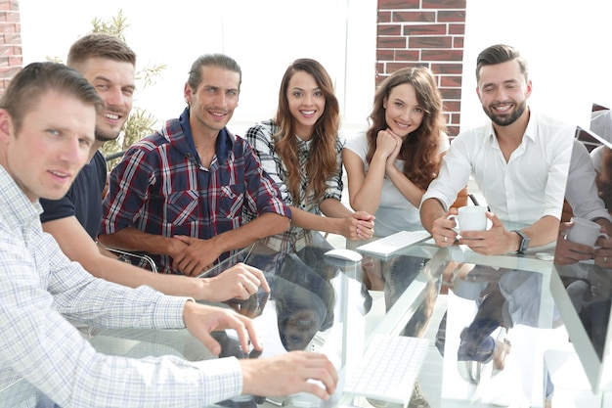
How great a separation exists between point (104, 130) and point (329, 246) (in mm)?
845

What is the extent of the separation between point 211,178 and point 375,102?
949 millimetres

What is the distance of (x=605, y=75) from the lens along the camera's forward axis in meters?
4.75

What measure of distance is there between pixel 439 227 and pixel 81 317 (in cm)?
124

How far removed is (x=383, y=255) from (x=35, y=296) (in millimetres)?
1207

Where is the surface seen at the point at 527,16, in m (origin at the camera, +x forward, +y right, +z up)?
(4.88, 1.70, 1.44)

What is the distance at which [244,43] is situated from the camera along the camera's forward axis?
569 centimetres

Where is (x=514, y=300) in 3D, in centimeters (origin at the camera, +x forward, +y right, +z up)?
(171, 56, -26)

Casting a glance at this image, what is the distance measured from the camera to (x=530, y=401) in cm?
122

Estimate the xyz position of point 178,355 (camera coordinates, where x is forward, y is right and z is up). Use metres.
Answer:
(1.37, -0.27, -0.32)

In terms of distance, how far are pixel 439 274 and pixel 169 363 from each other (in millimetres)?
1032

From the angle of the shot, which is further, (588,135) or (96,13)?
(96,13)

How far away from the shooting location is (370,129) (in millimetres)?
2963

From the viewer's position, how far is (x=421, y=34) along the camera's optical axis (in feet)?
14.4

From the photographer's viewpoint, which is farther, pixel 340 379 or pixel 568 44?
pixel 568 44

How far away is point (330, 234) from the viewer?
94.0 inches

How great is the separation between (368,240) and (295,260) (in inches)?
14.1

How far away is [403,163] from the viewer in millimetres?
2945

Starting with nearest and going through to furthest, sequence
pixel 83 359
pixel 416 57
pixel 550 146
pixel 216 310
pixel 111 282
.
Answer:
1. pixel 83 359
2. pixel 216 310
3. pixel 111 282
4. pixel 550 146
5. pixel 416 57

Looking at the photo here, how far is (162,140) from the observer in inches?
96.0

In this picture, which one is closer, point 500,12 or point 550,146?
point 550,146

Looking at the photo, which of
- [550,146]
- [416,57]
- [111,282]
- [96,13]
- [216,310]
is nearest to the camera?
[216,310]

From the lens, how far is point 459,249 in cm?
215
